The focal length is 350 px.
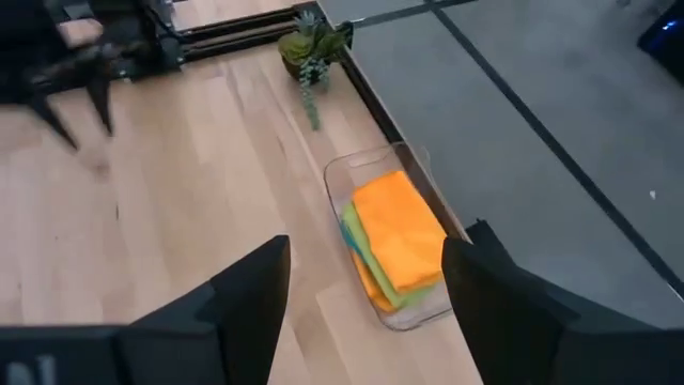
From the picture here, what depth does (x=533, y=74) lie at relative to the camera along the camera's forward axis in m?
2.031

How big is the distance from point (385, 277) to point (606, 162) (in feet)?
6.158

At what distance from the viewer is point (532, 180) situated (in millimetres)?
1729

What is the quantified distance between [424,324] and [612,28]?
2.692 metres

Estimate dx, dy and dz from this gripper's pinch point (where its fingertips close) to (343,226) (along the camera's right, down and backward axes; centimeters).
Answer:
(-0.6, 3.1, -42.0)

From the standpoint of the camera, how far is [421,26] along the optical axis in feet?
7.168

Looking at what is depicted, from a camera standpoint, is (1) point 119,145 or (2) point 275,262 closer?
(2) point 275,262

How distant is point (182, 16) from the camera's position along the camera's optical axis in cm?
76.1

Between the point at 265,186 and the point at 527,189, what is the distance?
152.0 cm

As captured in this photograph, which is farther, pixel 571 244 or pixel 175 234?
pixel 571 244

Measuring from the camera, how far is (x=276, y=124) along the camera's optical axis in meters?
0.659

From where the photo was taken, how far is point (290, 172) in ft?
2.022

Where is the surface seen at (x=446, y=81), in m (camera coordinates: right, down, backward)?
(0.604, -0.641, -1.985)

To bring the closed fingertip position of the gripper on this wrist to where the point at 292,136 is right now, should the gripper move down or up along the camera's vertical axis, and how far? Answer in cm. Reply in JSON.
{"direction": "up", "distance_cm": 12.6}

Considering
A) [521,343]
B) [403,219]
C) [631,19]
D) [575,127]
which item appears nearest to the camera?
[521,343]

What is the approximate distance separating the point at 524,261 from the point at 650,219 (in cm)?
69.4

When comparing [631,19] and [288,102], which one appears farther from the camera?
[631,19]

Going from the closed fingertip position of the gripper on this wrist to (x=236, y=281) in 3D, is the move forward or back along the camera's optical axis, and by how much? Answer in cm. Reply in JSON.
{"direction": "back", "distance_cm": 3.7}

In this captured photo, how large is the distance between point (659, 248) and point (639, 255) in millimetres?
97

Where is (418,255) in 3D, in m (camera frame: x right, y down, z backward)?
(0.102, 0.080, -0.456)

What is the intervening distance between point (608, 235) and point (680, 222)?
0.369 m

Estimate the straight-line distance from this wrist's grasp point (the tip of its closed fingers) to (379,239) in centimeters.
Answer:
37.3

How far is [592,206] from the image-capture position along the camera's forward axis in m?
1.681

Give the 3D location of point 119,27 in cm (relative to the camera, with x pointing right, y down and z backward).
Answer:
(-36.3, -27.3, -56.4)

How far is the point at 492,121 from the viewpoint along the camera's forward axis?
73.85 inches

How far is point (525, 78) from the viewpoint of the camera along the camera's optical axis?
79.16 inches

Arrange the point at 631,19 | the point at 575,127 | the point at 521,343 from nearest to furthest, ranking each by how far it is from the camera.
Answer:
the point at 521,343 → the point at 575,127 → the point at 631,19
